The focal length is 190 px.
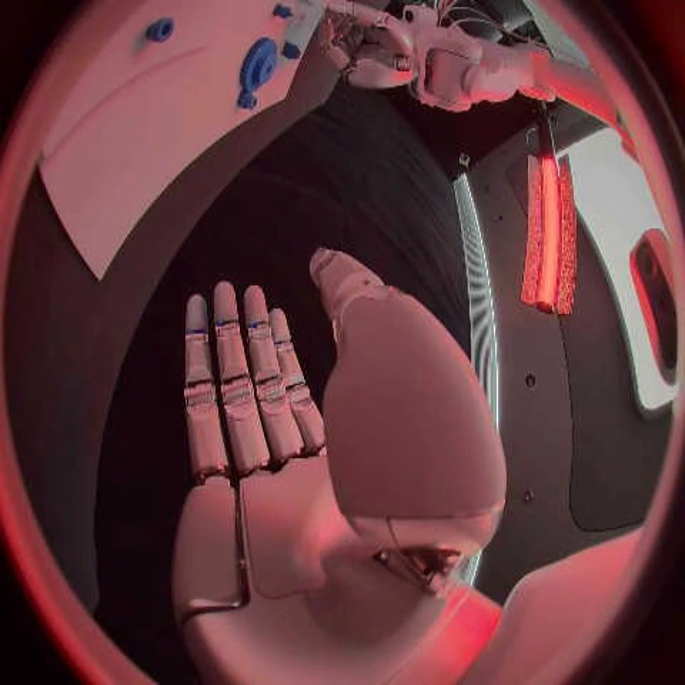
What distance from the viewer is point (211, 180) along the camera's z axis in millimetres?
225

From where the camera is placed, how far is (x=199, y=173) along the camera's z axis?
182 mm

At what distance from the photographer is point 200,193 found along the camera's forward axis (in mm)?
215

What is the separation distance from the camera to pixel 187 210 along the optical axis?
20.5cm

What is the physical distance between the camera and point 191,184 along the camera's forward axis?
0.18 meters
